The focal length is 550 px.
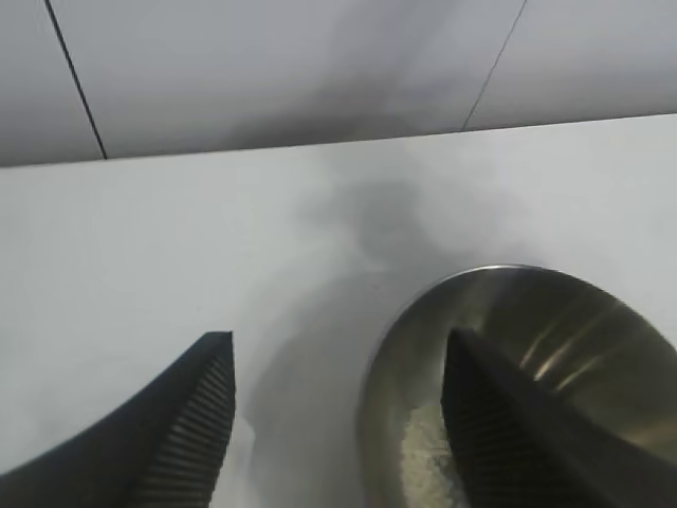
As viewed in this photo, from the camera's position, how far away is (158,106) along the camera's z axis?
49.1 centimetres

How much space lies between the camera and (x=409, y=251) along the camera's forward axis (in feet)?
1.450

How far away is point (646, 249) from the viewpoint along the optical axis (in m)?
0.472

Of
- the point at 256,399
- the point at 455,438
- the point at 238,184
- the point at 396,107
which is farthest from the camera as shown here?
the point at 396,107

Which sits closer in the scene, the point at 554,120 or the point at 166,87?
the point at 166,87

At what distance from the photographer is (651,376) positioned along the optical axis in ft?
1.096

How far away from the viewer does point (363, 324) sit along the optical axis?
40.5cm

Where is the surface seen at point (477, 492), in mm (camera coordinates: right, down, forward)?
(25, 47, 102)

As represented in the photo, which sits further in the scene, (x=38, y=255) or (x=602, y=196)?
(x=602, y=196)

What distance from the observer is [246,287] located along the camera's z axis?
40.8cm

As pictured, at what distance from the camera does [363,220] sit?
0.451 meters

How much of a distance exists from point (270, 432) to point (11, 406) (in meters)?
0.163

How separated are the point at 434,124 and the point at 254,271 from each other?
29.1 centimetres

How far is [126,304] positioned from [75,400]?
70mm

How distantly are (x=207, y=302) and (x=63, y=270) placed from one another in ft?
0.346

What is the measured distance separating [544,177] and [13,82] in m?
0.453

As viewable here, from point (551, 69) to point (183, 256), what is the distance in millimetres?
413

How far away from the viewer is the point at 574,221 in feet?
1.567

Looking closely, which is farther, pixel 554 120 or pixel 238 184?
pixel 554 120

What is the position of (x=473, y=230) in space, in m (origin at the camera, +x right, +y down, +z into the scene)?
(0.108, -0.008, 0.461)

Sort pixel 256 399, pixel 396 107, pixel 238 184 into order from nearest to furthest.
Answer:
pixel 256 399, pixel 238 184, pixel 396 107

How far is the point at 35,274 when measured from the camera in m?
0.392

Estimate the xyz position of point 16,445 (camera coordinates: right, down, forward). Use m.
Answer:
(-0.201, 0.125, 0.337)
